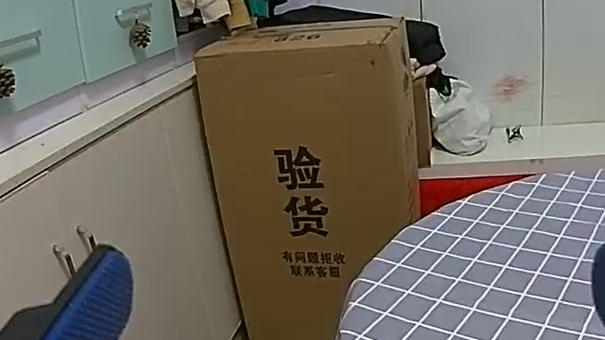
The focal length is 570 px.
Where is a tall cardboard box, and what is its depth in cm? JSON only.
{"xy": [310, 122], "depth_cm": 122.3}
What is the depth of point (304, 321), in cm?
136.6
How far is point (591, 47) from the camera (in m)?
1.780
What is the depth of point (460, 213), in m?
0.653
